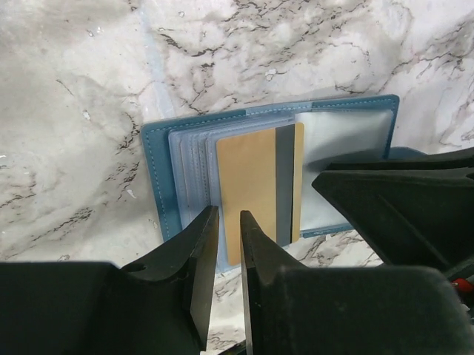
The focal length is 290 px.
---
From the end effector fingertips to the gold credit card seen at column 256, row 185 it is 3.0 centimetres.
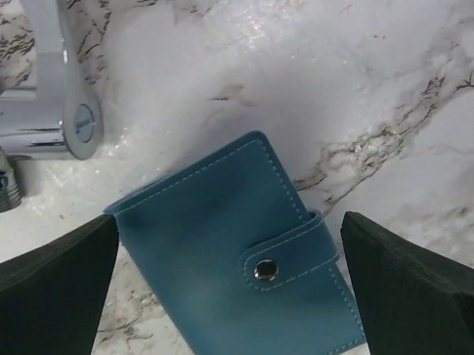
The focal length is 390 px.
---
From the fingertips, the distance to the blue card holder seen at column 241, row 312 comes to 4.2 centimetres.
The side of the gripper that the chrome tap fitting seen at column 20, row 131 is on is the left.
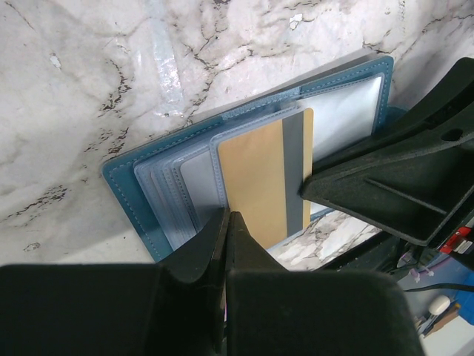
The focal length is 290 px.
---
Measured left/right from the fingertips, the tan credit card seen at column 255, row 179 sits 1.5 centimetres to the right.
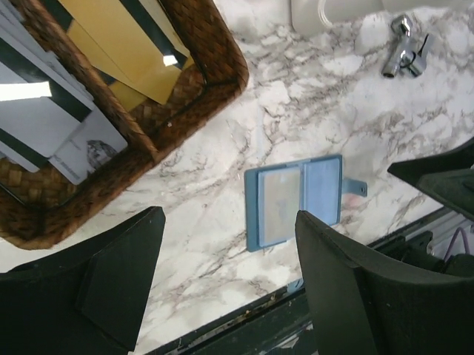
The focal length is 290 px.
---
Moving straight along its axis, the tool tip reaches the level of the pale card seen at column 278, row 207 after 12.2 centimetres.
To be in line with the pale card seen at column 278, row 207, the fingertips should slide 5.5 centimetres to the right.
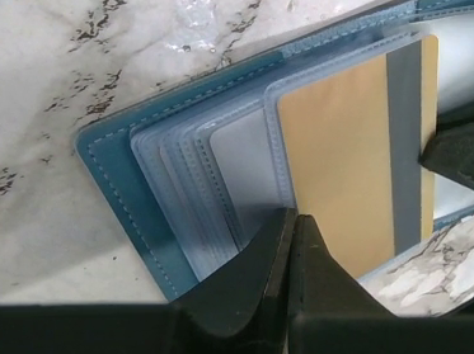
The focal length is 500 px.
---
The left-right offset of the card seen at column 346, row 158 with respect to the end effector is 1.7 centimetres to the right.
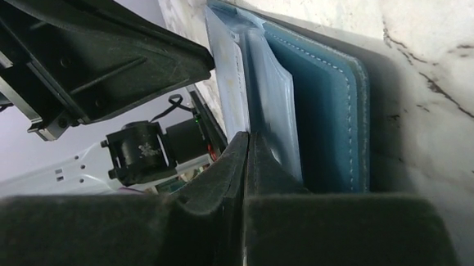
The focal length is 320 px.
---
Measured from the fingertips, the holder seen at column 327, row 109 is 6.6 centimetres away.
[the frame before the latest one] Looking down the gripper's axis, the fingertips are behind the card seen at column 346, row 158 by 1.6 centimetres.
